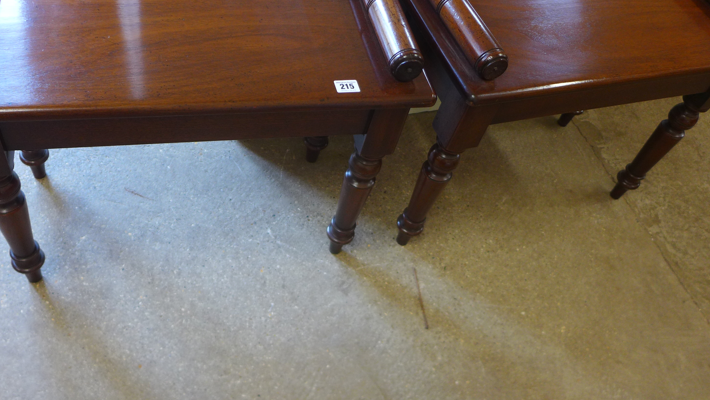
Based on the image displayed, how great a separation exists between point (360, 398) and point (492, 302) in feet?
1.38

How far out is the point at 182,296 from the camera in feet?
4.56

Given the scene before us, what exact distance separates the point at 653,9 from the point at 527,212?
24.0 inches

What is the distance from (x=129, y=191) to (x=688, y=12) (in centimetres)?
140

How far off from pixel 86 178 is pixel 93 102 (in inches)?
28.4

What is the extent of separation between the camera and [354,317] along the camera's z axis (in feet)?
4.69

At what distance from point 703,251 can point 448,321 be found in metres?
0.82

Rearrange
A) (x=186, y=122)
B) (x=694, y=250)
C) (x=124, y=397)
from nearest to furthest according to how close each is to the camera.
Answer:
(x=186, y=122)
(x=124, y=397)
(x=694, y=250)

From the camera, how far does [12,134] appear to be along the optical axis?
3.03 ft

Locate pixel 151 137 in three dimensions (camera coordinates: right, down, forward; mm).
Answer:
(-346, -106, 1009)

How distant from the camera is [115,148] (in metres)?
1.63

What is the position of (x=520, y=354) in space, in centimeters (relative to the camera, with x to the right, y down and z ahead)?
(38, 36, 145)

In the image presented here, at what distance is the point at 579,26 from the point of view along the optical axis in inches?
50.1

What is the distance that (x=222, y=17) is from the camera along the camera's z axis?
107cm

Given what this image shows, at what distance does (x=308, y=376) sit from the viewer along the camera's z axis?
1.33 metres

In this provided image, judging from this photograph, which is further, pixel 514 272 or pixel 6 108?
pixel 514 272

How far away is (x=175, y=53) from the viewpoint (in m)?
1.00

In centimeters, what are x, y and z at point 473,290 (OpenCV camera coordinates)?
(29, 22, 154)

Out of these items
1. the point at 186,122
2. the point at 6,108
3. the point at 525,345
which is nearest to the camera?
the point at 6,108

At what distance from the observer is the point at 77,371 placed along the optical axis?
1245 millimetres

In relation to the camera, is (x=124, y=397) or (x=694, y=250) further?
(x=694, y=250)

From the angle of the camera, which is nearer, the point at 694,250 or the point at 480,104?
the point at 480,104

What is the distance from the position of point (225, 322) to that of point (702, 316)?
1205mm
